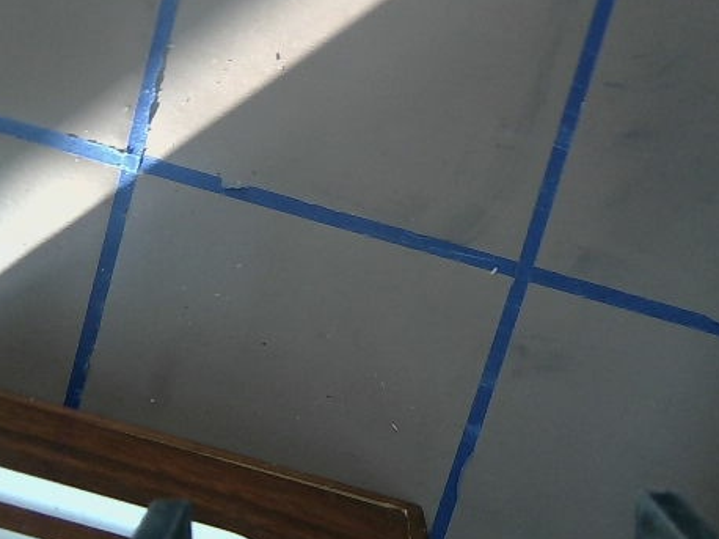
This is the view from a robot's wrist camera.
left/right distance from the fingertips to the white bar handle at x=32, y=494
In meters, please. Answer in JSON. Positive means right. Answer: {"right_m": -0.140}
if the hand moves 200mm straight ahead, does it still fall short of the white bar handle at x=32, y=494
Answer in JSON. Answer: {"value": false}
